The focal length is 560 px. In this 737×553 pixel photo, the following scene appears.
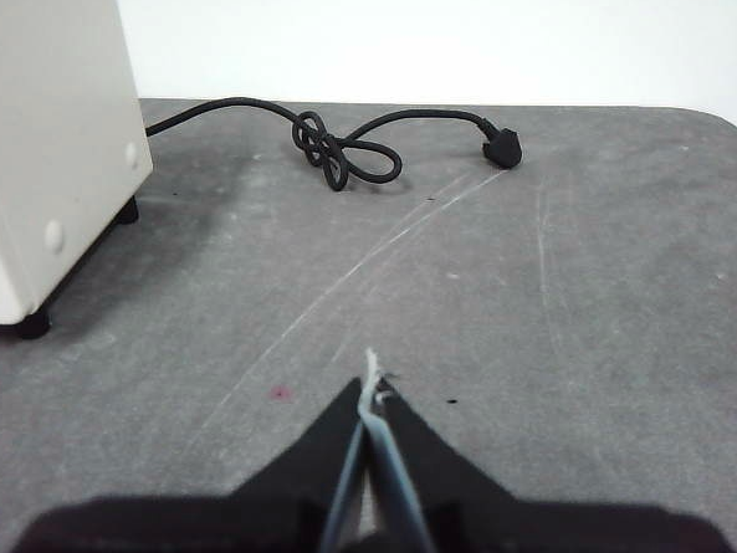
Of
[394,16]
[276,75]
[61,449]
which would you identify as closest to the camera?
[61,449]

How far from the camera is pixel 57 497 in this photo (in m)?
0.236

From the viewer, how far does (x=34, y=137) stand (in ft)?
0.962

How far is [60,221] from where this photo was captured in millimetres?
319

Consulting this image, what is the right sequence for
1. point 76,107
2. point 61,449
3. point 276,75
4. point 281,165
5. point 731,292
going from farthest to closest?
point 276,75 > point 281,165 > point 731,292 > point 76,107 > point 61,449

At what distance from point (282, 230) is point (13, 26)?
212 mm

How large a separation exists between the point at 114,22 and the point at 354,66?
365 millimetres

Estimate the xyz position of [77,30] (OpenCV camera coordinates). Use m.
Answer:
(-0.171, -0.145, 0.333)

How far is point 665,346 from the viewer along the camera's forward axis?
0.321 m

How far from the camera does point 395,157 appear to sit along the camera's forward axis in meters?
0.485

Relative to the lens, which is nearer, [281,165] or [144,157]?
[144,157]

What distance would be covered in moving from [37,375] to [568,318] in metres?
0.301

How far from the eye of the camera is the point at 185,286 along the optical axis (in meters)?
0.369

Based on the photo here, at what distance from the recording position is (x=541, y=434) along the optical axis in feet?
0.876

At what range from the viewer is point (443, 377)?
29.9 centimetres

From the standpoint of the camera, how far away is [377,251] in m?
0.410

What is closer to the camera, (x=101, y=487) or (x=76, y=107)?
(x=101, y=487)

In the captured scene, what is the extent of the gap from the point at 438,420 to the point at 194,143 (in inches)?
17.10

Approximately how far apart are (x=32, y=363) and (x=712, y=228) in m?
0.479

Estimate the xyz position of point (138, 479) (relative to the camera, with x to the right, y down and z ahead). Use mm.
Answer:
(-100, 88, 245)

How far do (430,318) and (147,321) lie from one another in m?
0.171

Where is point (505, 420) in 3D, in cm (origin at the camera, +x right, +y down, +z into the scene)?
(6.7, 7.1, 27.4)

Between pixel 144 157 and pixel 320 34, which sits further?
pixel 320 34
